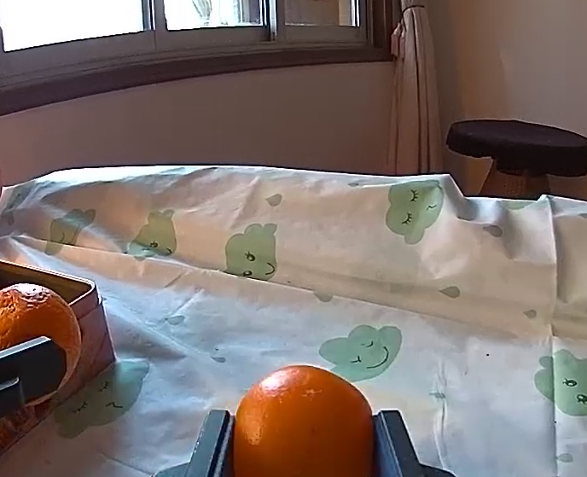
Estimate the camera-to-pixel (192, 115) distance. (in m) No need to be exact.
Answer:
1.6 m
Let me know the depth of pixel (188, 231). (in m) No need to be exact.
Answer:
0.4 m
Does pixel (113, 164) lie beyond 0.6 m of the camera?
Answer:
yes
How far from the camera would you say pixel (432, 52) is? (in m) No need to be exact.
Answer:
2.3 m
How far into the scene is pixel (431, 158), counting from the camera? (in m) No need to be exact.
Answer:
2.4 m
